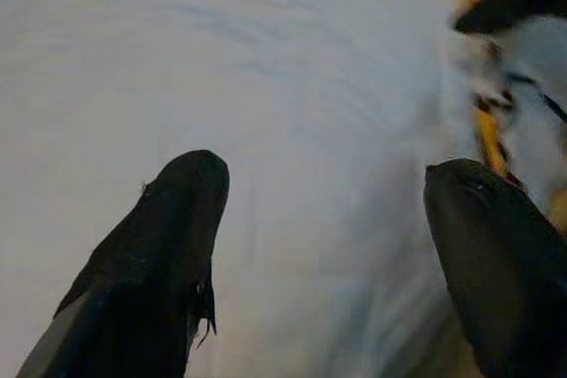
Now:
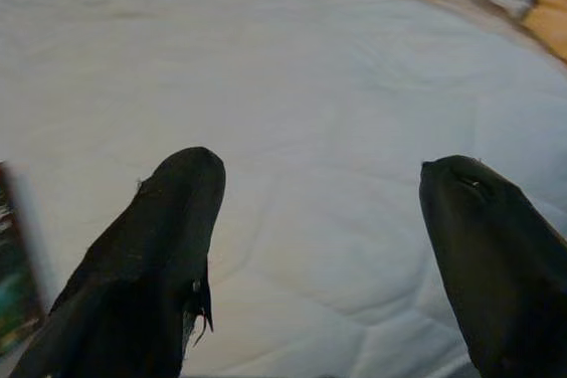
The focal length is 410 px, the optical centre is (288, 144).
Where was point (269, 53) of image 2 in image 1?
[49, 134]
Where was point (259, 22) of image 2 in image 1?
[45, 86]
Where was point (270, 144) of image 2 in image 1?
[30, 286]
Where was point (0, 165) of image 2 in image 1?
out of view
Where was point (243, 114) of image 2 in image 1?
[4, 240]
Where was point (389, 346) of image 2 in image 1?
out of view
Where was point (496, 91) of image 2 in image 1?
[298, 145]
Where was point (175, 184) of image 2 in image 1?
on the gripper
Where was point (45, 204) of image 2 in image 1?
out of view
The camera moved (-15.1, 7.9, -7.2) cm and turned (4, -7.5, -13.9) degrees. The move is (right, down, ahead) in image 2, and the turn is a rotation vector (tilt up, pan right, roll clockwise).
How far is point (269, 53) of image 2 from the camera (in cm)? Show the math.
In image 1: (49, 134)
Lens distortion: small
Corrected for the turn = (49, 134) rotated by (-4, 7.5, 13.9) degrees = (122, 115)
Disparity in x = 122 - 269 = -147 px
Pixels from centre = 122 - 288 = -166 px
Depth = (focal length × move right - pixels from centre × move ahead) / disparity = (410 × (-15.1) - (-166) × (-7.2)) / (-147) = (-6191 - 1195.2) / (-147) = -7386.2 / (-147) = 50.2 cm
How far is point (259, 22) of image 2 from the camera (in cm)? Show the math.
In image 1: (45, 86)
Lens distortion: small
Corrected for the turn = (45, 86) rotated by (-4, 7.5, 13.9) degrees = (130, 71)
Disparity in x = 130 - 259 = -129 px
Pixels from centre = 130 - 288 = -158 px
Depth = (focal length × move right - pixels from centre × move ahead) / disparity = (410 × (-15.1) - (-158) × (-7.2)) / (-129) = (-6191 - 1137.6) / (-129) = -7328.6 / (-129) = 56.8 cm
